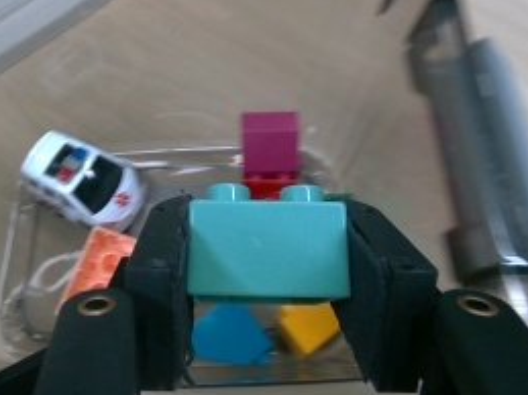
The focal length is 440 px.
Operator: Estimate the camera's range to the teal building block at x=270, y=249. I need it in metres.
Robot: Roughly 0.089 metres
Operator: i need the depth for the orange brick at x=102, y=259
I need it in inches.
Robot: Roughly 9.0 inches
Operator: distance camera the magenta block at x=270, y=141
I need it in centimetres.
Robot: Roughly 24.0 centimetres
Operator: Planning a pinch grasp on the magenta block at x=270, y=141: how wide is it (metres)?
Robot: Roughly 0.030 metres
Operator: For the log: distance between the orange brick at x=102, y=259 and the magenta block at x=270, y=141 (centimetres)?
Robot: Roughly 10.8 centimetres
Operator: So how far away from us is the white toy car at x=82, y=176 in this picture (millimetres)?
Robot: Roughly 231 millimetres
